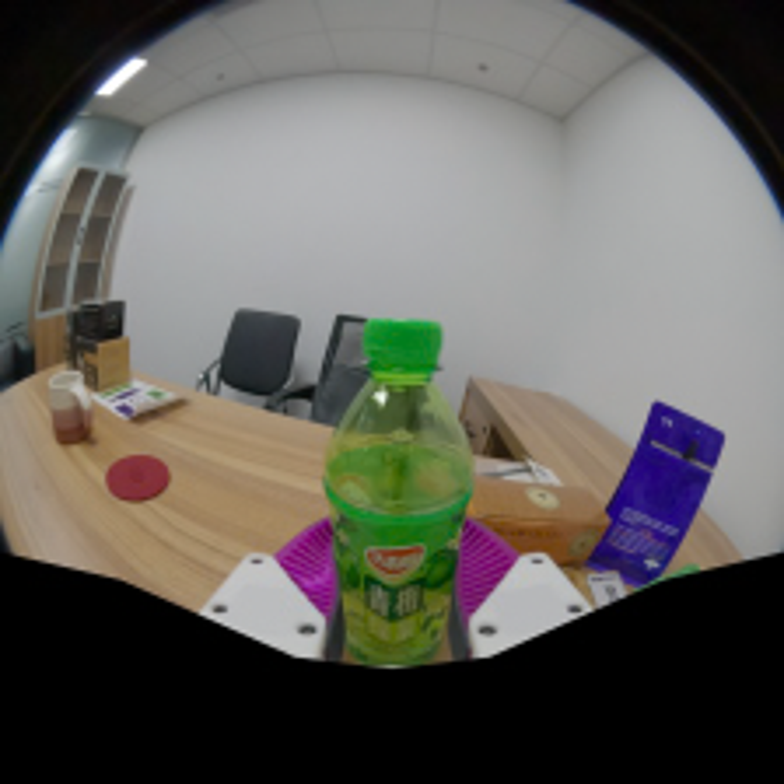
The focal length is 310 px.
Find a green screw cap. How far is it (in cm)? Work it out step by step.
Location: (404, 348)
Endpoints: (402, 320), (402, 376)
Size in pixels = 376 - 320 = 56 px
True size ~ 1.7 cm
Depth = focal length * true size / size in pixels = 310 * 1.7 / 56 = 9.4 cm
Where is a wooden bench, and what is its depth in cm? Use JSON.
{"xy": [218, 463], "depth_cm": 31.7}
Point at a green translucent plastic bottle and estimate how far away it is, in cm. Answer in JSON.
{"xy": [397, 491], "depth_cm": 8.7}
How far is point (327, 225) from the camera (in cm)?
135.0
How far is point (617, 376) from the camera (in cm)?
82.7
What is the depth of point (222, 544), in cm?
20.5
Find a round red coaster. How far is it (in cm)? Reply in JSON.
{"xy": [141, 477], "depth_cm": 23.2}
